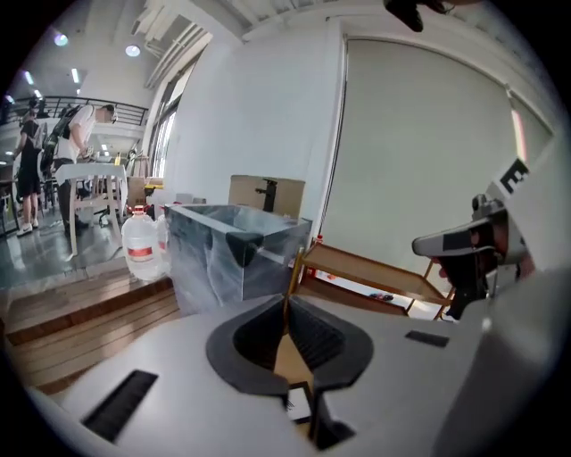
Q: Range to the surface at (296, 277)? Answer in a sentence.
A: Seen from the camera, the surface at (296, 277) lies at a depth of 0.569 meters.
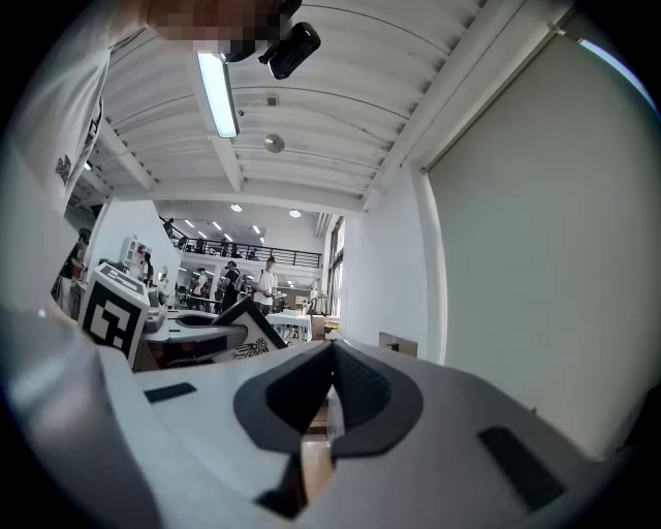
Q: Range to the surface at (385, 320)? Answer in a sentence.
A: Seen from the camera, the surface at (385, 320) lies at a depth of 1.518 meters.
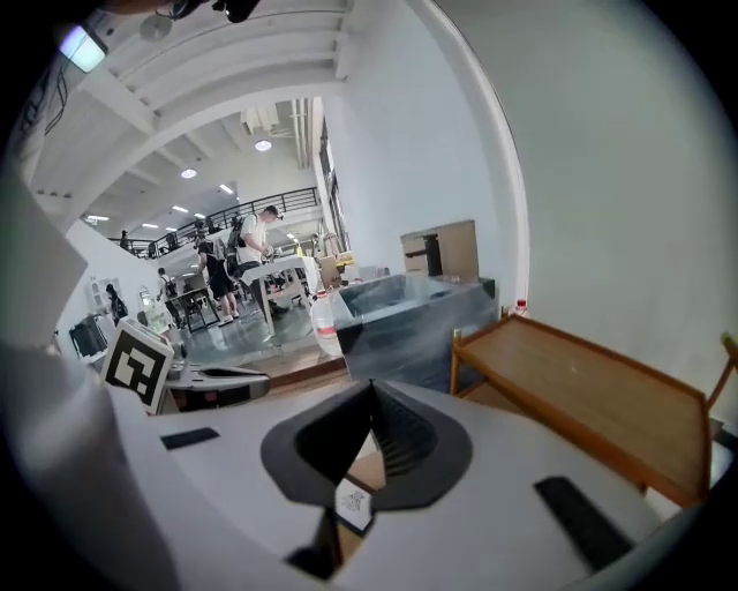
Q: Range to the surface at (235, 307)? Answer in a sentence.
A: Seen from the camera, the surface at (235, 307) lies at a depth of 2.930 meters.
